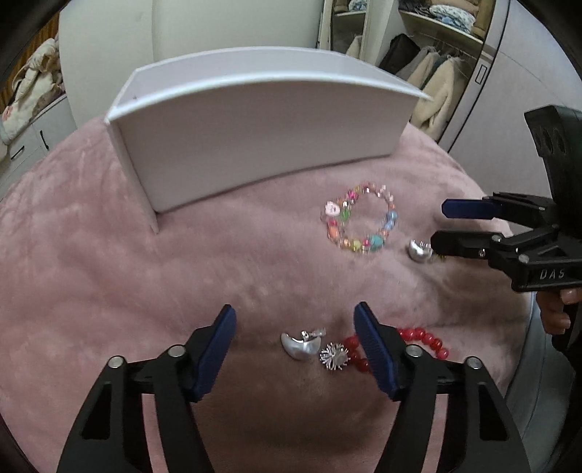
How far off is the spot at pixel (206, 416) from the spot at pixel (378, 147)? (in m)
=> 0.290 metres
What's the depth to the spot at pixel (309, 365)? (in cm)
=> 12.4 centimetres, roughly.
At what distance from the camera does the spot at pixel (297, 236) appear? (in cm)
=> Close to 16.6 centimetres.
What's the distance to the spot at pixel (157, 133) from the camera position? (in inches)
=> That's 4.1 inches.
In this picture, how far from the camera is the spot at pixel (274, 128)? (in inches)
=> Close to 5.8 inches.
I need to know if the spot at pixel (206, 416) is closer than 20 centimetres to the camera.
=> Yes.
